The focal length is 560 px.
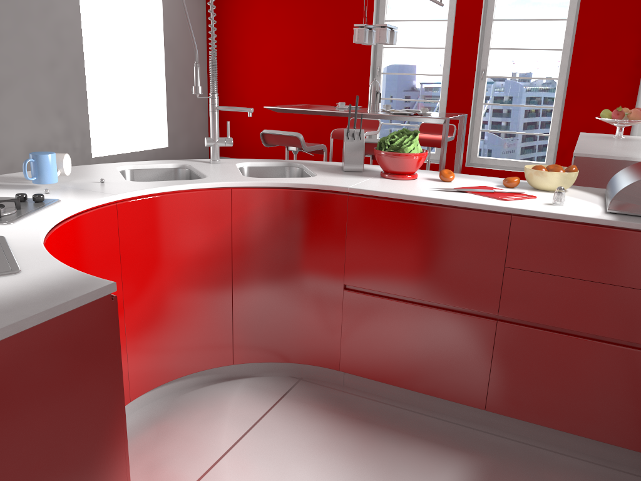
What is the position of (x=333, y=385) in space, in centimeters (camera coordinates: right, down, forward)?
(6, 63, 241)

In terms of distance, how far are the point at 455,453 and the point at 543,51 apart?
5.47 metres

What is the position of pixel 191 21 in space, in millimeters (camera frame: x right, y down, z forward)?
(-1753, -2967, 7530)

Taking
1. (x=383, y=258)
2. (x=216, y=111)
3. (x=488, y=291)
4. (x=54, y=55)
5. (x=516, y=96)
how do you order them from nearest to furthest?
(x=488, y=291)
(x=383, y=258)
(x=216, y=111)
(x=54, y=55)
(x=516, y=96)

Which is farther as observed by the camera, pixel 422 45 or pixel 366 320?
pixel 422 45

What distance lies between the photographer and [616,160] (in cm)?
340

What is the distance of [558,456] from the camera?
2000 millimetres

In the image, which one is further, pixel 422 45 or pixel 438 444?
pixel 422 45

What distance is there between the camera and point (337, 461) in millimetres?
1932

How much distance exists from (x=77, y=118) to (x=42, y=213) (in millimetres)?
5054

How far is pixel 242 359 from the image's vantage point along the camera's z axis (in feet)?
7.76

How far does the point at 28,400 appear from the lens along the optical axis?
0.95 metres

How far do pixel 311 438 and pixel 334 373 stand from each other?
1.32ft

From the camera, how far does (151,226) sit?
2.00 meters

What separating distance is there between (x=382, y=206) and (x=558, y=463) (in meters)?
1.10

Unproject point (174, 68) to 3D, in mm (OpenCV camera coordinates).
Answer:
(-1935, -2285, 7381)

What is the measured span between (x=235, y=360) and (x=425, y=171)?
120 centimetres

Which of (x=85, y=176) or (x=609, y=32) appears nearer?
(x=85, y=176)

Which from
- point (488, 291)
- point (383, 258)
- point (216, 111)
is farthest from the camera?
point (216, 111)

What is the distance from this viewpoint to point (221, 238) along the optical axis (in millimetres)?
2184

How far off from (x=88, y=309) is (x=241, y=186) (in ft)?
3.85

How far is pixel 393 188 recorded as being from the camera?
2132 mm

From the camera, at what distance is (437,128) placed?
585cm
